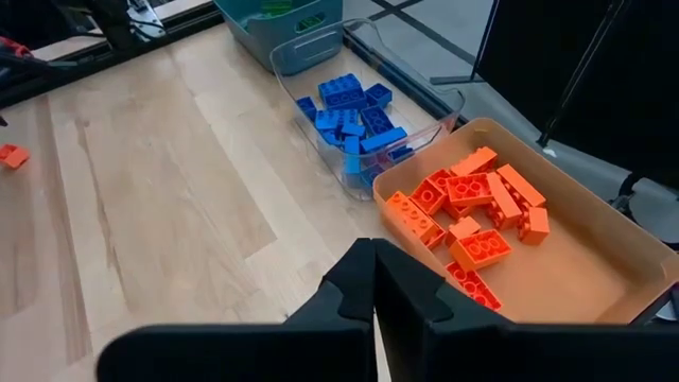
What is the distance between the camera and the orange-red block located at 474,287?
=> 35.9 centimetres
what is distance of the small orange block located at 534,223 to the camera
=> 38.4 centimetres
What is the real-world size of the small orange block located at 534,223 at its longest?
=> 4.2 centimetres
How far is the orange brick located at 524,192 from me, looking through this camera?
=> 40.5 centimetres
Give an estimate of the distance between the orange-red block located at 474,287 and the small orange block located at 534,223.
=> 10.3 centimetres
